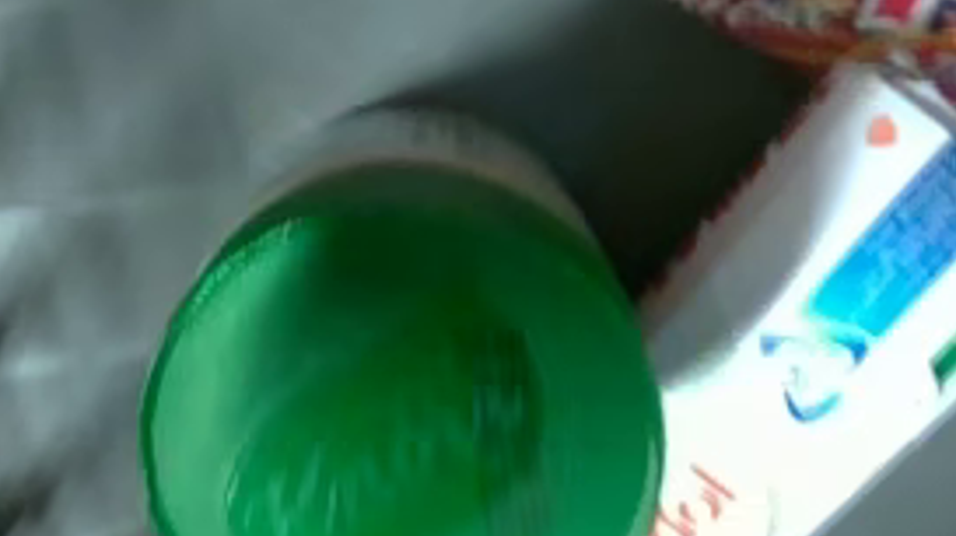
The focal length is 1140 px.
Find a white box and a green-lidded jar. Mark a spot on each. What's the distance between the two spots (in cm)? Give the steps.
White box: pixel (894, 257), depth ≈ 18.3 cm
Green-lidded jar: pixel (404, 422), depth ≈ 13.5 cm
Gap across the image ≈ 8.3 cm
Depth gap = 18.3 - 13.5 = 4.8 cm
Total distance = √(gap across the image² + depth gap²) = √(8.3² + 4.8²) = 9.6 cm
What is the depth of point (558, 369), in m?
0.13
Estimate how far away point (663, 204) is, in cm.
21.4
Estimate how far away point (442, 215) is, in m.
0.13
